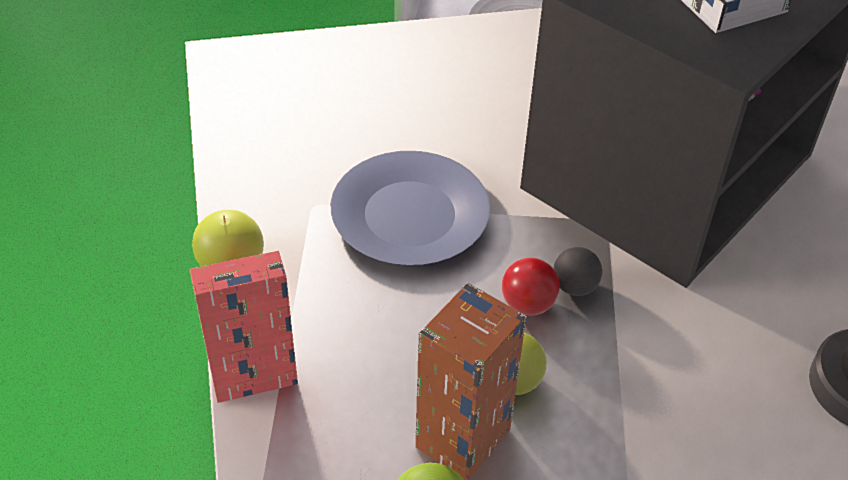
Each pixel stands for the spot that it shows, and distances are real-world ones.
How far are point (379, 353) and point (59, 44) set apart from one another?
6.766ft

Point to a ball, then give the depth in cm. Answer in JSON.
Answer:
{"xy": [578, 271], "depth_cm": 126.2}

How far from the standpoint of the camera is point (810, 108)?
1420 mm

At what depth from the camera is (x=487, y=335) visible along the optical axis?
3.323 feet

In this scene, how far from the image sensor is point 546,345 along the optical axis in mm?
1252

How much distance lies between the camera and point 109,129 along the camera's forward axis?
2.737m

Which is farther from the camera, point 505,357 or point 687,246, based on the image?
point 687,246

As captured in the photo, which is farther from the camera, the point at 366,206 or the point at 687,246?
the point at 366,206

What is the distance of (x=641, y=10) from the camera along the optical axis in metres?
1.186

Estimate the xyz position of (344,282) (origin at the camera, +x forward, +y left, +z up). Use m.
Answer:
(1.309, 0.094, -0.050)

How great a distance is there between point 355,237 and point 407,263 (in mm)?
78

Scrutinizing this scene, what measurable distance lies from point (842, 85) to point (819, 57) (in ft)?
0.779

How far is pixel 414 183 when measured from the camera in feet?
4.655

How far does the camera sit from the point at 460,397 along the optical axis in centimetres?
103.7

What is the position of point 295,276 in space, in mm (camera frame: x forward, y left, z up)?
(1314, 153, -43)

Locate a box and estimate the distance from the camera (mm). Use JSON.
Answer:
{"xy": [467, 379], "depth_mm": 1009}

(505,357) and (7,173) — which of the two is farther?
(7,173)

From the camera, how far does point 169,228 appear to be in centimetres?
251.5

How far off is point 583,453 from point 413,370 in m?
0.207
